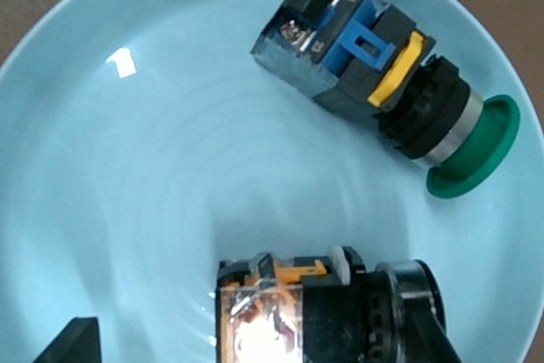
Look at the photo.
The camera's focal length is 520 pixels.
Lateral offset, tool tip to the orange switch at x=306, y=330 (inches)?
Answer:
0.6 to the right
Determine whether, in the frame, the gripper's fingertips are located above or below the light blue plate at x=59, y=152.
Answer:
below
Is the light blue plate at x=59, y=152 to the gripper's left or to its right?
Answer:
left
